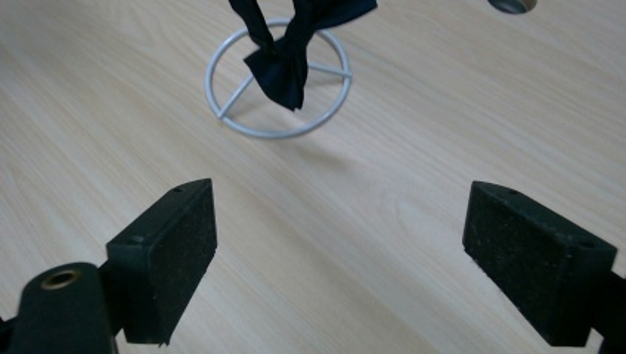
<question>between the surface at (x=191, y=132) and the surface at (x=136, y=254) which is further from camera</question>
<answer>the surface at (x=191, y=132)</answer>
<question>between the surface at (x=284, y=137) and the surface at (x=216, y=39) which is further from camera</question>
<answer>the surface at (x=216, y=39)</answer>
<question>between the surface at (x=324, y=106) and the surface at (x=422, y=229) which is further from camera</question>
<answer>the surface at (x=324, y=106)</answer>
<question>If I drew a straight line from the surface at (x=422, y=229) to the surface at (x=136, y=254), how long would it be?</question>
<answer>0.218 m</answer>
